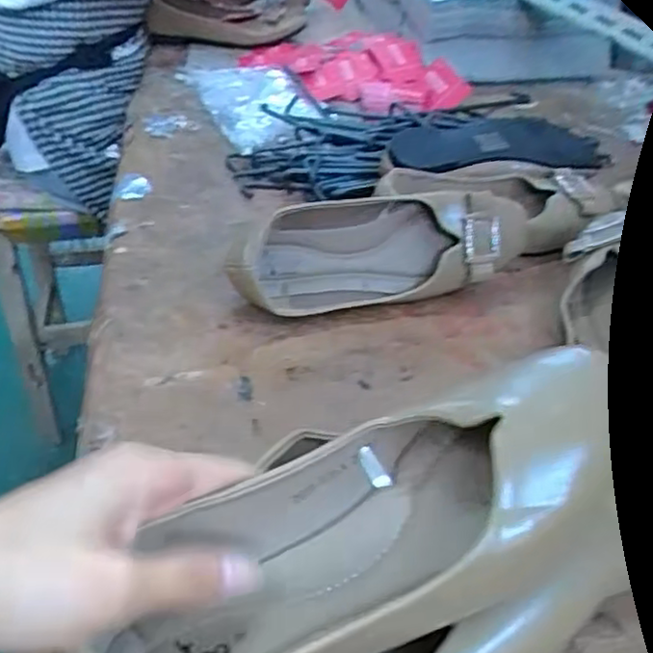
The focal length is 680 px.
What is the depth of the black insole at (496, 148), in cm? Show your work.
Edges: (387, 146), (598, 142)
True size ≈ 20.4 cm
Apparent size = √((598 − 387)² + (146 − 142)²) = 211 px
Distance = focal length × true size ÷ apparent size = 680 × 20.4 ÷ 211 = 65.7 cm
